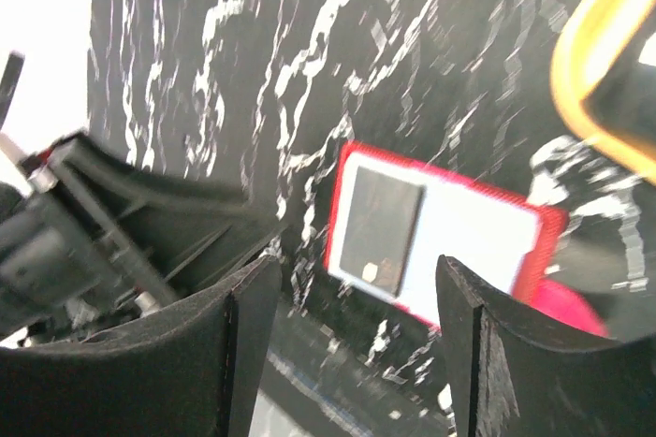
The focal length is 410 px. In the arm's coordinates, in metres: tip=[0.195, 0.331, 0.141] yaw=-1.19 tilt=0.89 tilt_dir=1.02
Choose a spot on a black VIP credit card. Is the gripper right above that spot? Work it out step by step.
Black VIP credit card: pixel (386, 197)
Spot straight below the gripper: (478, 214)
Gap right in the picture ≈ -0.064 m
Gap up in the picture ≈ 0.005 m
Picture right, in the arm's axes = (cos(yaw), sin(yaw)) = (cos(-1.19), sin(-1.19)) = (0.372, -0.928)
Picture up, in the arm's axes = (-sin(yaw), cos(yaw)) = (0.928, 0.372)
Move = gap right × picture right + gap up × picture up = -0.064 × (0.372, -0.928) + 0.005 × (0.928, 0.372) = (-0.019, 0.061) m
Goal = tip + move = (0.195, 0.331) + (-0.019, 0.061) = (0.176, 0.392) m
Length of the move = √((-0.019)² + 0.061²) = 0.064 m
Lined up (within 0.02 m)? 0.064 ≥ 0.02, so no
